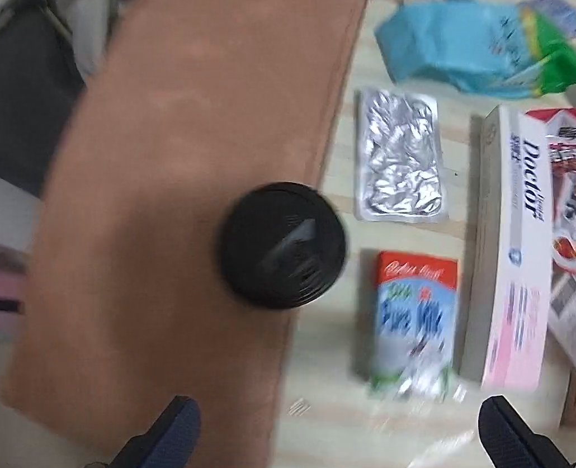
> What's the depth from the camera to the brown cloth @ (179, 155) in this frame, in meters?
About 0.27 meters from the camera.
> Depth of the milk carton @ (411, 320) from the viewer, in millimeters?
The depth is 199 millimeters.
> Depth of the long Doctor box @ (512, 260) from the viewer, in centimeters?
That's 20 centimeters.
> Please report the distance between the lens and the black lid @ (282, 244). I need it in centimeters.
It's about 24 centimeters away.
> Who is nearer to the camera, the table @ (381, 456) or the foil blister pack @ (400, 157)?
It's the table.
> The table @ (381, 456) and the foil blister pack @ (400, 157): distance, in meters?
About 0.23 meters.
